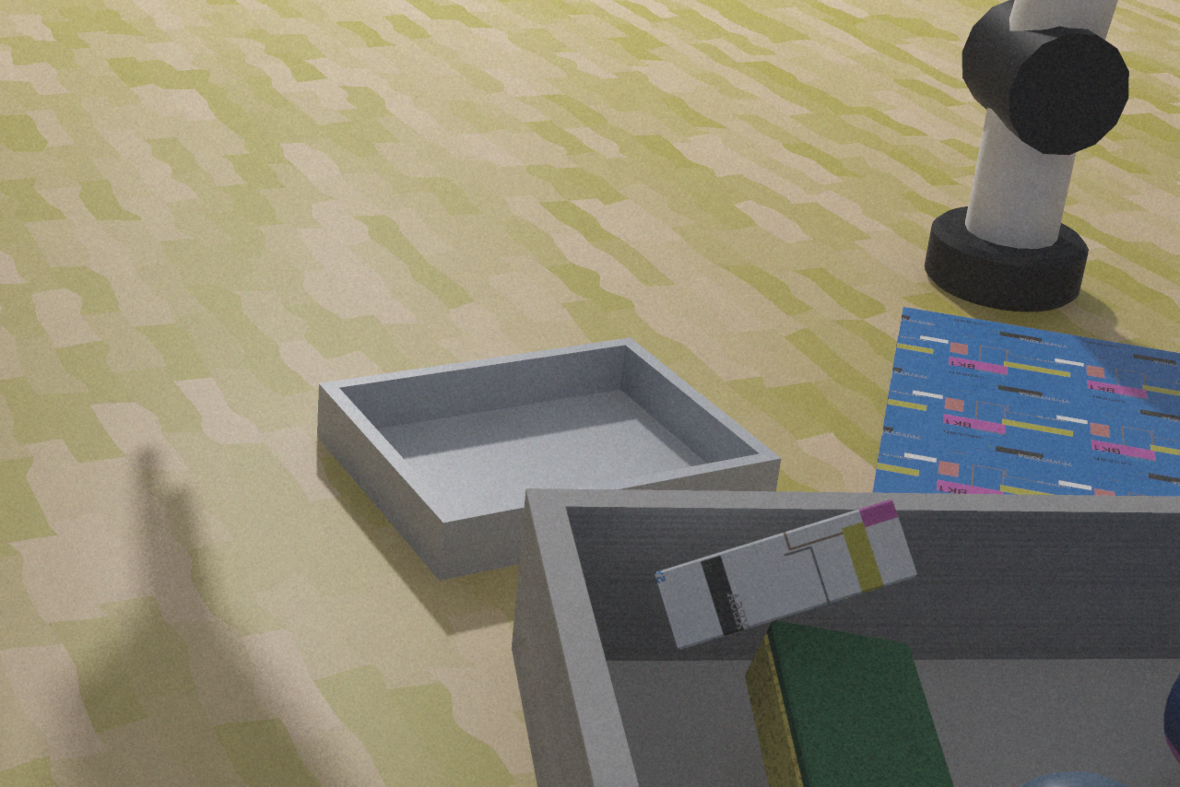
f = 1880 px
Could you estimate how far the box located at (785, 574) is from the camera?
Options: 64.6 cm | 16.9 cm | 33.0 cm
64.6 cm
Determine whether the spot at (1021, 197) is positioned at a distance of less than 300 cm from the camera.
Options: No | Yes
Yes
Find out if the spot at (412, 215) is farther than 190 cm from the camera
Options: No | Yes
No
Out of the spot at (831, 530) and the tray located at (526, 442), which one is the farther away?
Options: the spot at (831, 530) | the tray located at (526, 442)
the tray located at (526, 442)
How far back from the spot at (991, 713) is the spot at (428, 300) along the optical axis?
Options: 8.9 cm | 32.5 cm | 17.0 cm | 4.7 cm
32.5 cm
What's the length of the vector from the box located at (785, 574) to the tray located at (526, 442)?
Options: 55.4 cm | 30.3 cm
30.3 cm
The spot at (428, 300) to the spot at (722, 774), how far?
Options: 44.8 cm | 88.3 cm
44.8 cm
